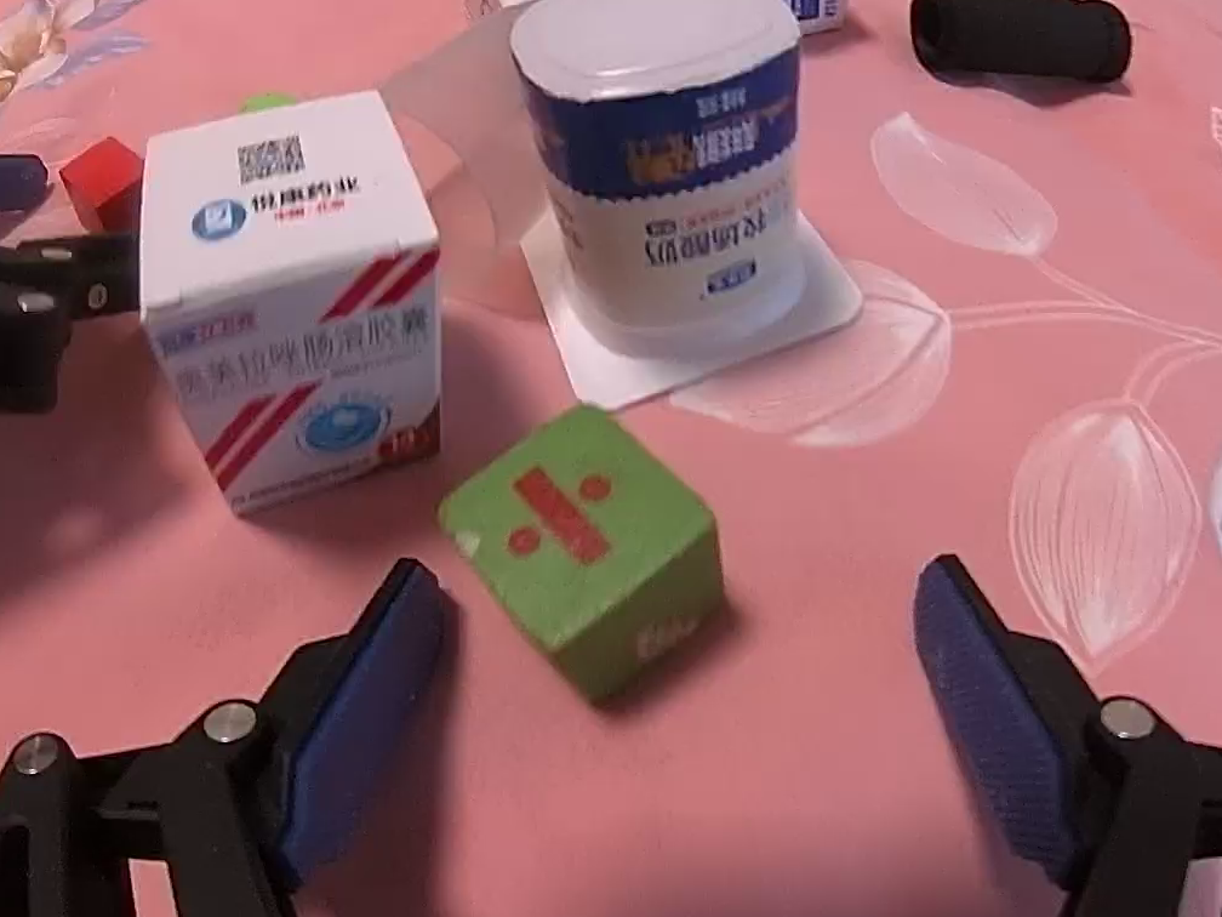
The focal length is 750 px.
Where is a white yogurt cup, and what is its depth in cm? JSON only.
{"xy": [660, 83], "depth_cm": 10.3}
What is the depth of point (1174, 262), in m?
0.169
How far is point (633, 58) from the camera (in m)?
0.107
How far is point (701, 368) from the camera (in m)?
0.143
